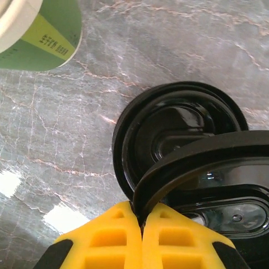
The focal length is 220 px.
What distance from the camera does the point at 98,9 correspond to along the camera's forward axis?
6.62 inches

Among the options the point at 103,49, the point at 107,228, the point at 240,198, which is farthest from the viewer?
the point at 103,49

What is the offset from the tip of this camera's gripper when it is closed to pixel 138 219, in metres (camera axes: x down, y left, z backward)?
(-0.004, 0.002, 0.014)

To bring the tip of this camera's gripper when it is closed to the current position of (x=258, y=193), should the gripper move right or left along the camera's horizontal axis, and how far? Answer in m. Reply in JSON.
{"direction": "right", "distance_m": 0.054}

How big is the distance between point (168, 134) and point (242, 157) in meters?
0.081

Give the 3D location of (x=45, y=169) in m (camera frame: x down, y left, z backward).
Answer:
(0.030, 0.076, -0.188)

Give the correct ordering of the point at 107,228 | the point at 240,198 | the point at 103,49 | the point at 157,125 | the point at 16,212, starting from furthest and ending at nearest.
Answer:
the point at 16,212, the point at 103,49, the point at 157,125, the point at 240,198, the point at 107,228

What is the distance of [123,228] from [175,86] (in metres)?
0.088

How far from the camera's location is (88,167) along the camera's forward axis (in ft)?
0.615

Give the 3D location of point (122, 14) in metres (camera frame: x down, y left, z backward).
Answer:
(-0.092, 0.009, -0.169)

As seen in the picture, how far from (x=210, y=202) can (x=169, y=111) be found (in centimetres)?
6.4

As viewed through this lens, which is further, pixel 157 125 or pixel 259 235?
pixel 157 125

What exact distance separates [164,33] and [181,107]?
67 millimetres

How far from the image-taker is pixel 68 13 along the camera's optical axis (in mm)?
116

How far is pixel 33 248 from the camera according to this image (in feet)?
0.654

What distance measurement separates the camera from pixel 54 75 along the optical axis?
0.176 metres

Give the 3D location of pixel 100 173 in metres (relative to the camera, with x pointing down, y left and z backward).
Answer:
(0.033, 0.029, -0.188)

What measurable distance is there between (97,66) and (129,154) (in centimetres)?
7.9

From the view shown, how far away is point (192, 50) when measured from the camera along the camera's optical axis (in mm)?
173

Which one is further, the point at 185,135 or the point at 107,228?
the point at 185,135

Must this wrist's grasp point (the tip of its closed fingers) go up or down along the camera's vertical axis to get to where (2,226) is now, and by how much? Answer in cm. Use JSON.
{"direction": "down", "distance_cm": 4.7}

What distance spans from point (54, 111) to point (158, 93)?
9.4 centimetres

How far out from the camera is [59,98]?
0.586 feet

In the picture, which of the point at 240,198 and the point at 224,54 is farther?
the point at 224,54

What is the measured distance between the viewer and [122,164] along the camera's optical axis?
13.8cm

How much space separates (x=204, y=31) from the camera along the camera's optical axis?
170 mm

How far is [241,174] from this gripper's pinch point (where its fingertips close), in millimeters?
47
